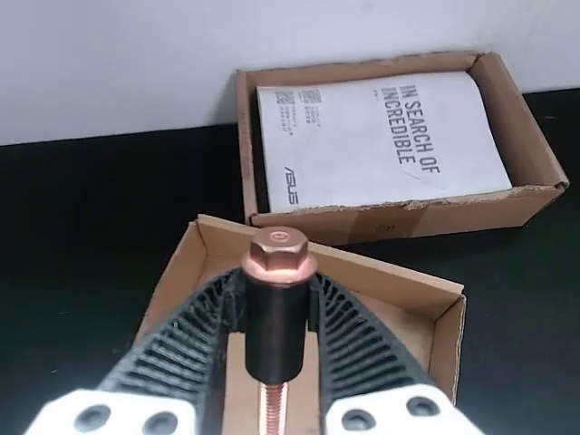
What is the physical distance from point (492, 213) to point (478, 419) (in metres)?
0.119

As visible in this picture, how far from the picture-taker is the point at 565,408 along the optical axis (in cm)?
22.8

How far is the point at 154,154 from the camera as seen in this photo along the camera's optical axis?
31.4cm

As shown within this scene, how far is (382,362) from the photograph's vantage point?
0.091 meters

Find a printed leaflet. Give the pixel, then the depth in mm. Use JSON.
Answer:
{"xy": [381, 136], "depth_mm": 268}

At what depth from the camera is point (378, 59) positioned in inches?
11.31

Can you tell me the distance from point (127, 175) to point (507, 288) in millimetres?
272

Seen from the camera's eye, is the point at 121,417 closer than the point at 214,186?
Yes

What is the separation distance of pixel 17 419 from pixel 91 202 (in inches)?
5.53

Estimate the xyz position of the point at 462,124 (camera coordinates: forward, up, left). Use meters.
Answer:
(0.270, 0.057, -0.115)

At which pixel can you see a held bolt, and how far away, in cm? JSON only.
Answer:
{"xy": [276, 253], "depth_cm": 11.4}

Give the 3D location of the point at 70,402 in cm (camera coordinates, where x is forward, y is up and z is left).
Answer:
(7.4, -3.5, 3.9)

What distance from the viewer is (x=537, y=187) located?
23.7cm

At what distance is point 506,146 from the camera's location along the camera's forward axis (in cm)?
27.1

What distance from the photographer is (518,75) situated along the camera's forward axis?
316 mm

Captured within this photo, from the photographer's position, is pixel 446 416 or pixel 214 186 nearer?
pixel 446 416

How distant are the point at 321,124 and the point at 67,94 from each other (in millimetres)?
170

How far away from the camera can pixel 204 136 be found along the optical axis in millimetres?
321

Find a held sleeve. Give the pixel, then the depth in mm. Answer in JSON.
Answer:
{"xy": [274, 336], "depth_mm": 122}
